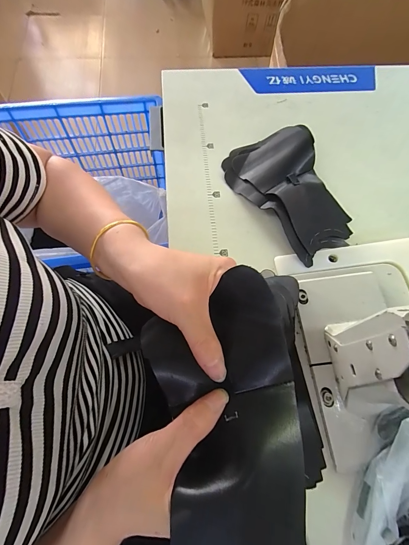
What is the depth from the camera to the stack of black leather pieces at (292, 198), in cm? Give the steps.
Opposite edges: (255, 142), (312, 265)
Physical size parallel to the image plane ≈ 19.6 cm
Size in pixels = √((312 − 255)² + (265 − 142)²) = 136 px
Focal length ≈ 270 px
Distance = focal length × physical size ÷ size in pixels = 270 × 19.6 ÷ 136 = 38.9 cm
